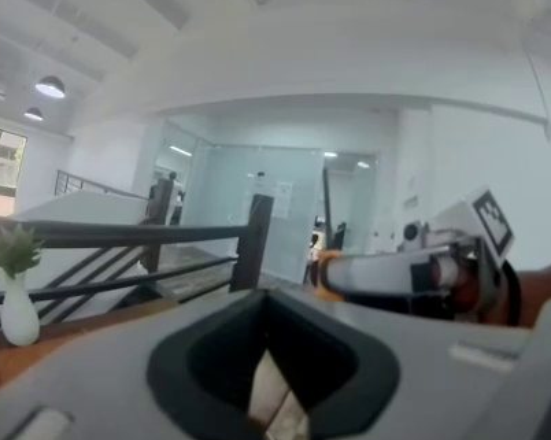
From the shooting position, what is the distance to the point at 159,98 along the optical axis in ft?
7.65

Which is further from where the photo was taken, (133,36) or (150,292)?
(133,36)

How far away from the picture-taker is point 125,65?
2.94m

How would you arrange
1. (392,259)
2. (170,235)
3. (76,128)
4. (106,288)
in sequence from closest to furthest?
(392,259)
(106,288)
(170,235)
(76,128)

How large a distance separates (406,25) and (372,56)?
0.54m

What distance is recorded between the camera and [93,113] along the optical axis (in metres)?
3.33

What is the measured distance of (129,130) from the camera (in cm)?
297.5

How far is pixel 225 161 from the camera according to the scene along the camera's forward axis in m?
4.31

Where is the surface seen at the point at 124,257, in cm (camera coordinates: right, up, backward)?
(-172.7, -47.8, -204.9)

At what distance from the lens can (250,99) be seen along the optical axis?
179.3 centimetres

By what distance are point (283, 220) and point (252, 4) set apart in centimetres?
340.5

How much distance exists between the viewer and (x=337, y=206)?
4.08 metres

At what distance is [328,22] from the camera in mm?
1480

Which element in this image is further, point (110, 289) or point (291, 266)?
point (291, 266)

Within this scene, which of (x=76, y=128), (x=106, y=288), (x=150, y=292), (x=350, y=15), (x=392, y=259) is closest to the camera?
(x=392, y=259)

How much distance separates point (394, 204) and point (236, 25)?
336.1cm

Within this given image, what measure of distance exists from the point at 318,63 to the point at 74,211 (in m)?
2.66

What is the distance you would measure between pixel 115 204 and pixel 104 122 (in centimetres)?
287.2

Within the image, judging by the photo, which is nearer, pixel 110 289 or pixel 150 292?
pixel 110 289

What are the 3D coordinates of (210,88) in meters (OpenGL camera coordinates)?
(-0.725, 1.478, -1.969)

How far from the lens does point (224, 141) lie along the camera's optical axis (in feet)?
13.93

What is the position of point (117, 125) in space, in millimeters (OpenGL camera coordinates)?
(-3144, 1809, -3156)

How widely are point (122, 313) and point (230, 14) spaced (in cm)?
342.7
